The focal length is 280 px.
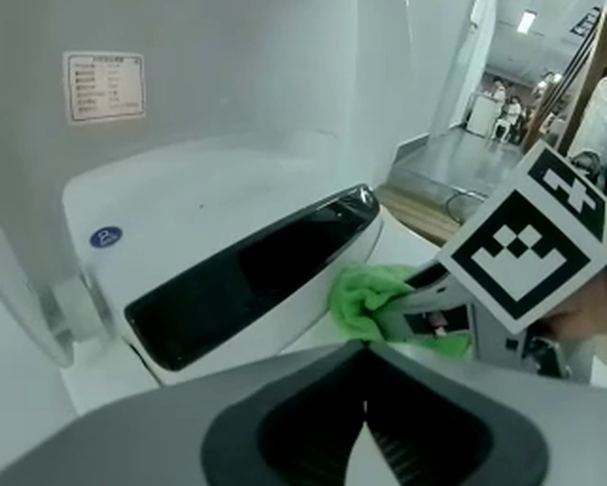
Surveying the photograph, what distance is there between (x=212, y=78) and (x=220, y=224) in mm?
110

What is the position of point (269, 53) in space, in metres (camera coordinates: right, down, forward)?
(-0.037, -0.170, 0.228)

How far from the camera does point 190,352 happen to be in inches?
5.96

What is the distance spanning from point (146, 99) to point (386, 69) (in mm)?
301

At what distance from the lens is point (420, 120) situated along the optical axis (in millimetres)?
1472

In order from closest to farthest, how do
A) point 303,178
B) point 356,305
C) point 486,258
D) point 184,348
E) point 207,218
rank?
1. point 486,258
2. point 184,348
3. point 207,218
4. point 356,305
5. point 303,178

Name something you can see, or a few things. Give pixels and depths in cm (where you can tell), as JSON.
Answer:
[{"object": "raised toilet lid", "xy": [34, 0]}, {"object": "round blue sticker", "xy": [110, 239], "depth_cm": 17.4}, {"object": "pale rectangular label", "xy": [103, 87], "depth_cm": 13.6}]

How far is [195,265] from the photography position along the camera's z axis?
0.17 m

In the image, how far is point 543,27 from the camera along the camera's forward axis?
2.34 metres

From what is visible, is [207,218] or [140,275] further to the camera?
[207,218]

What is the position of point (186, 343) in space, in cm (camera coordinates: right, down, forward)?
(-6.3, 5.4, 15.2)

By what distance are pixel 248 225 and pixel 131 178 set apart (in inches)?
3.33

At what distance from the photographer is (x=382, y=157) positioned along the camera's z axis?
1125 mm

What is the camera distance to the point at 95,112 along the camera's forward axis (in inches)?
5.43

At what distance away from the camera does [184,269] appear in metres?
0.17

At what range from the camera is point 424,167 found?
4.545ft

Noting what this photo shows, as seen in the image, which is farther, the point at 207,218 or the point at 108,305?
the point at 207,218

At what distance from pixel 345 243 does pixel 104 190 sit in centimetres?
19.6
